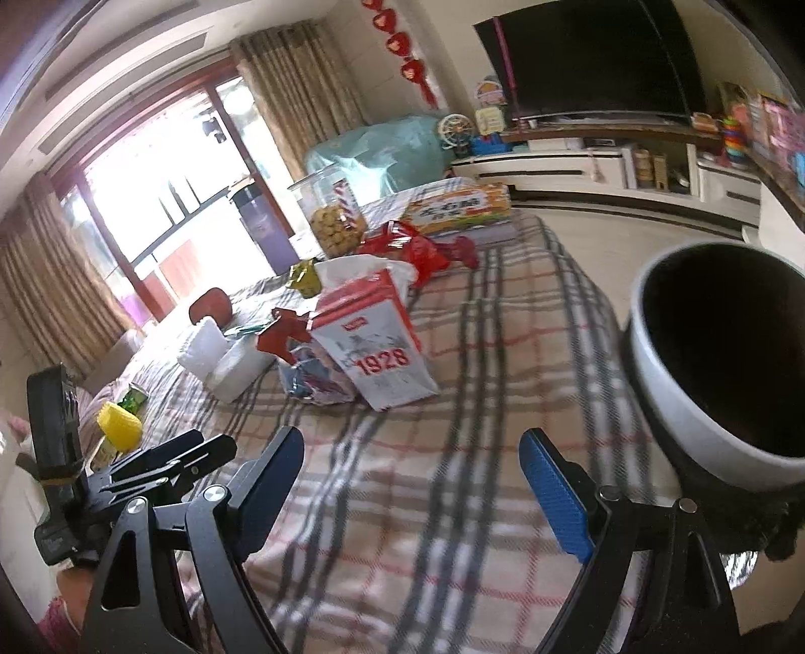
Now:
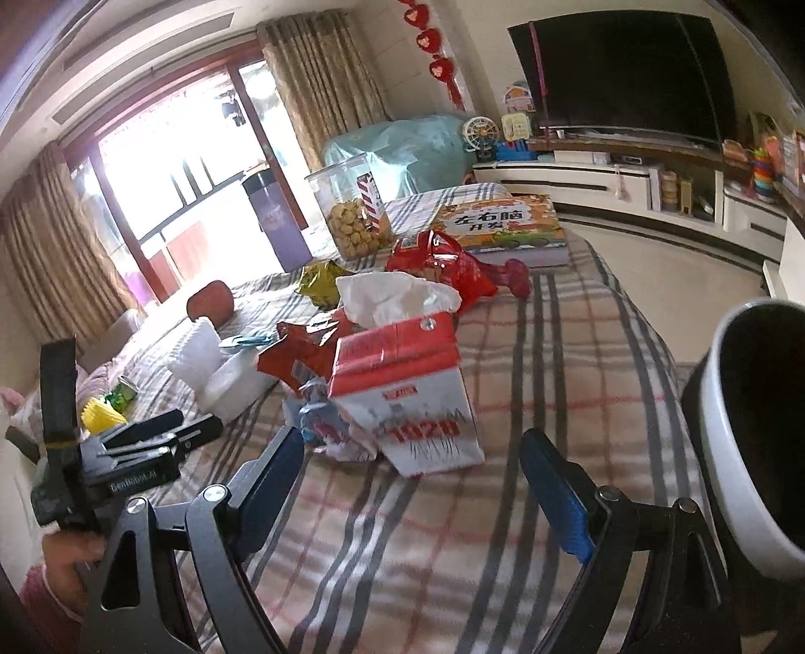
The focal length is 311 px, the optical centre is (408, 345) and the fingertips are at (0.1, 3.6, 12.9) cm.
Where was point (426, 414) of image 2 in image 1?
[379, 344]
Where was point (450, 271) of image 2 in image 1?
[407, 250]
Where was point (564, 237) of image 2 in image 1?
[512, 215]
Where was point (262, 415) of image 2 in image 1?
[263, 388]
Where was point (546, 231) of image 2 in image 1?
[498, 212]
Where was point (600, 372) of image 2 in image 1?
[533, 313]
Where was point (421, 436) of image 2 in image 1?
[381, 367]
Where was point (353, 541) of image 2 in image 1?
[336, 463]
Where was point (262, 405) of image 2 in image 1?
[263, 379]
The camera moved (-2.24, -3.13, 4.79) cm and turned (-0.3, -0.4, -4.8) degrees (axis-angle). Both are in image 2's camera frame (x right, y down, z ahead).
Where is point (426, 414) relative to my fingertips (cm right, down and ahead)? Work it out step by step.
Match in image 1: (379, 344)
Lens distortion: small
Corrected for the turn = (379, 344) rotated by (0.3, 0.4, 4.8) degrees = (381, 340)
Shift in y = 340 - 414 = -74 px
Pixels from centre = 340 - 345 = -5 px
Depth = (focal length · move down - pixels from centre · move ahead) / shift = (311 · (-3.13) - (-5) · 4.79) / (-74) = (-973.43 - (-23.95)) / (-74) = -949.48 / (-74) = 12.8 cm
Right of the camera = (x - centre x) · depth / focal length = (426 - 408) · 12.8 / 311 = 0.7 cm
Down from the camera = (y - centre y) · depth / focal length = (414 - 345) · 12.8 / 311 = 2.8 cm
From the fingertips = (right, down, depth) - fingertips = (0.7, 2.8, 12.8) - (0.1, 3.6, 12.9) = (0.6, -0.8, -0.1) cm
Between the fingers? yes
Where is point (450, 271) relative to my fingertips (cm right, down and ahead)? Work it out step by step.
Match in image 1: (407, 250)
Lens distortion: small
Corrected for the turn = (407, 250) rotated by (0.3, 0.4, 4.8) degrees = (417, 249)
Shift in x = 417 - 450 = -33 px
Pixels from centre = 417 - 408 = 9 px
Depth = (focal length · move right - pixels from centre · move ahead) / shift = (311 · (-2.24) - 9 · 4.79) / (-33) = (-696.64 - 43.11) / (-33) = -739.75 / (-33) = 22.4 cm
Right of the camera ≈ 3.1 cm
Down from the camera ≈ -5.5 cm
From the fingertips = (right, down, depth) - fingertips = (3.1, -5.5, 22.4) - (0.1, 3.6, 12.9) = (3.0, -9.1, 9.5) cm
Between the fingers? no
